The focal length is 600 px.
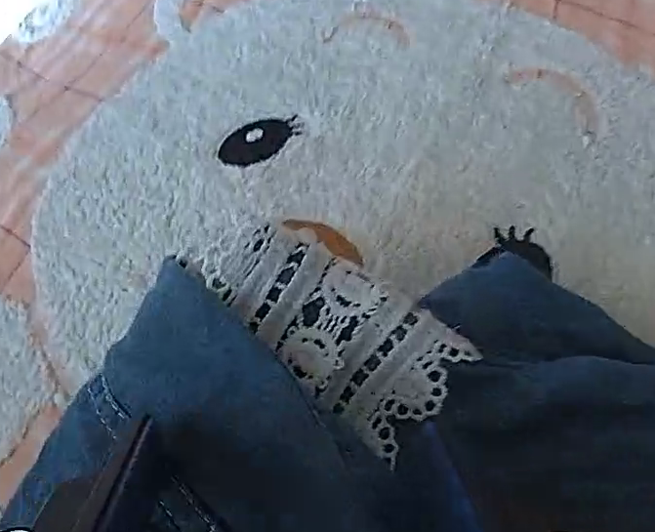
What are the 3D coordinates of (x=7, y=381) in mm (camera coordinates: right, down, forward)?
(-121, 43, 201)

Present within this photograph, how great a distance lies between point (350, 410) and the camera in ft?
0.466

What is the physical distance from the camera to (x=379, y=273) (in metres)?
0.199

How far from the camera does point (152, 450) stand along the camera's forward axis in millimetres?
108

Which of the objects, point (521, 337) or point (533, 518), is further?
point (521, 337)

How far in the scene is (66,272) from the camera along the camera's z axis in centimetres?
22.2

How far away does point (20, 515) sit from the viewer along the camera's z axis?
13.7 centimetres

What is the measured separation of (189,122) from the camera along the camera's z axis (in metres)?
0.256

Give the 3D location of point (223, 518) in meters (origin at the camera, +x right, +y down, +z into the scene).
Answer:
(-0.022, 0.053, 0.117)

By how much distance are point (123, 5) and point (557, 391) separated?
1.074ft

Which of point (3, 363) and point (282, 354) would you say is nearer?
point (282, 354)

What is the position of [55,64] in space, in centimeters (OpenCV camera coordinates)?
(-15.8, -12.0, 31.2)

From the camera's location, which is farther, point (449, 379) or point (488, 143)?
point (488, 143)

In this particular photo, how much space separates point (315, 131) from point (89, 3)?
8.50 inches

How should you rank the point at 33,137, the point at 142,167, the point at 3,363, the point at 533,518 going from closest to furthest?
the point at 533,518 → the point at 3,363 → the point at 142,167 → the point at 33,137

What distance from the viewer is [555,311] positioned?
152 mm

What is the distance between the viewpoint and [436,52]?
0.821 feet

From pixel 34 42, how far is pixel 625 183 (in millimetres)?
346

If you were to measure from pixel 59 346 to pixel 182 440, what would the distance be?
103 mm

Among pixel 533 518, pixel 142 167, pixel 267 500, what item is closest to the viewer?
pixel 533 518

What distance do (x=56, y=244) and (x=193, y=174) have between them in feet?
0.214

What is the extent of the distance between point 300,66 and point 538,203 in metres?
0.127

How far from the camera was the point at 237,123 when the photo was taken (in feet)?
0.820
